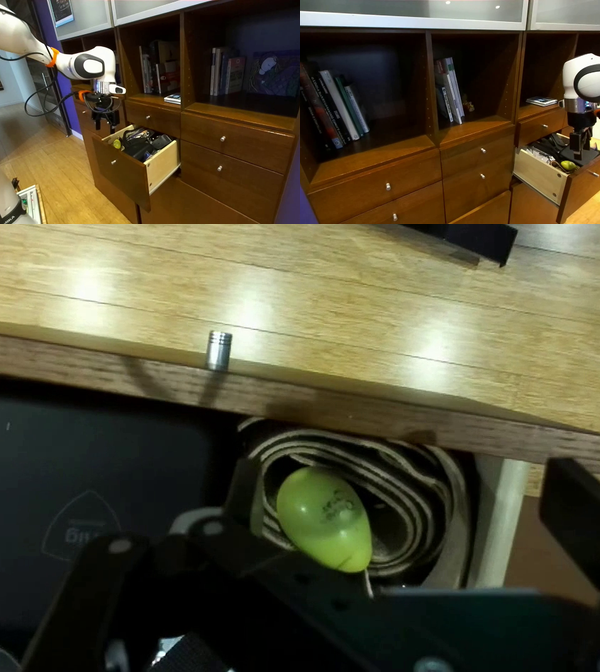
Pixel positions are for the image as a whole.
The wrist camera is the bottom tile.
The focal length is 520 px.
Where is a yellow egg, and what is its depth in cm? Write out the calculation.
Location: (323, 520)
Edge pixels: (279, 489), (373, 546)
Size in pixels = sqrt((373 - 279)^2 + (546 - 489)^2) = 110 px
True size: about 5.3 cm
Depth = focal length * true size / size in pixels = 520 * 5.3 / 110 = 25.1 cm
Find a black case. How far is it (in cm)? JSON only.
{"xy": [81, 502], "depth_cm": 22.8}
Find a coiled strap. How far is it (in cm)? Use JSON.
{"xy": [422, 495], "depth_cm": 26.4}
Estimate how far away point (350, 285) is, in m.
1.17
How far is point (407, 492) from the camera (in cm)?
26.5
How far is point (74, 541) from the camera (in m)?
0.23
